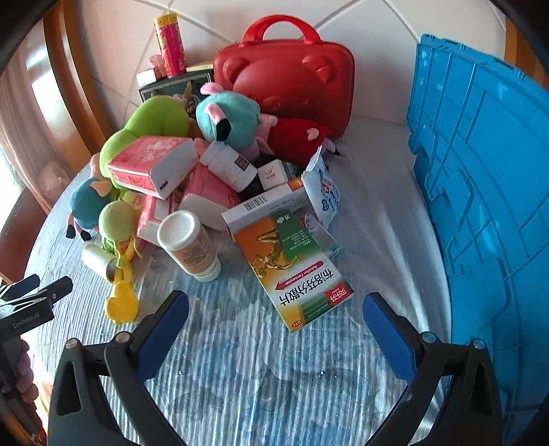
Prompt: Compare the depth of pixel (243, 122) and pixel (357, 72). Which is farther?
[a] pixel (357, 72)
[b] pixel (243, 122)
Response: a

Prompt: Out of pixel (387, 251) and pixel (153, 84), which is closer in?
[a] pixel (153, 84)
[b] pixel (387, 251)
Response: b

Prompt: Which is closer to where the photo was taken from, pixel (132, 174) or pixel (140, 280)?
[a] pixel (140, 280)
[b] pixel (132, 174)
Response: b

